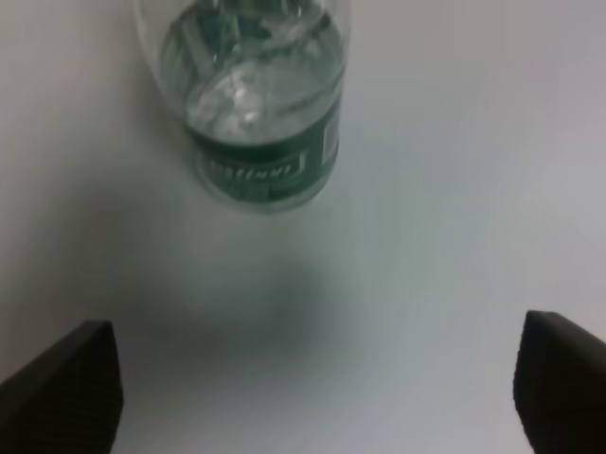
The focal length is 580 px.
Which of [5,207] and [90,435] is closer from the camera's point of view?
[90,435]

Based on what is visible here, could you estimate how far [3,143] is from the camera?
0.26 m

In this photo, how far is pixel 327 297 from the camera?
0.787 feet

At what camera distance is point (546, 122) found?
0.27 metres

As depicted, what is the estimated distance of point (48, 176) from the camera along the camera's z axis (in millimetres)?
258

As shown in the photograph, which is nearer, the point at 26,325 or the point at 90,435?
the point at 90,435

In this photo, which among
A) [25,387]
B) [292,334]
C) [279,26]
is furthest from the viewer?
[292,334]

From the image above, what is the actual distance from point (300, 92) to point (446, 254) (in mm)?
116

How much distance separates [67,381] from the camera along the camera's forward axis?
3.77 inches

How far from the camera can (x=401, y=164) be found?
260mm

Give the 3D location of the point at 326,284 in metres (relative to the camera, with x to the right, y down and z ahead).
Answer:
(0.009, 0.024, 0.242)

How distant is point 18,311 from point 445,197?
18.6 cm

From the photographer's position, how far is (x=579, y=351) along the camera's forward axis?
10.0cm

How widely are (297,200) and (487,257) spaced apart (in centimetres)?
8.4

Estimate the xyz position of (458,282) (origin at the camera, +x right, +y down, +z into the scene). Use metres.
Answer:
(0.064, 0.023, 0.242)

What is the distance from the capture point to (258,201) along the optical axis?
0.738 ft

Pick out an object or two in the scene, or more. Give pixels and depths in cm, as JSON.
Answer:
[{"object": "bottle", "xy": [260, 105], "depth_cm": 16.1}]

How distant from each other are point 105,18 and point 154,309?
14.9 cm
